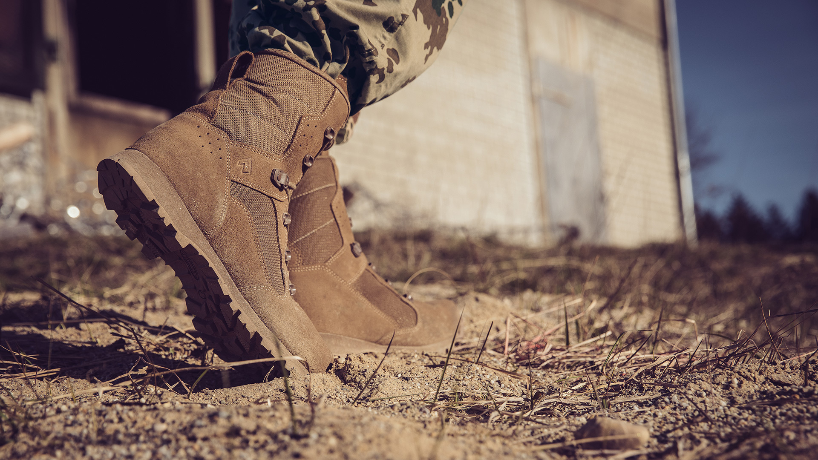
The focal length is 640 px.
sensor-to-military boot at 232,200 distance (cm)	63.5
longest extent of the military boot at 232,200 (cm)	30.0
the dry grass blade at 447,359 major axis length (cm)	8.2
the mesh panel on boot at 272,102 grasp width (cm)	8.8
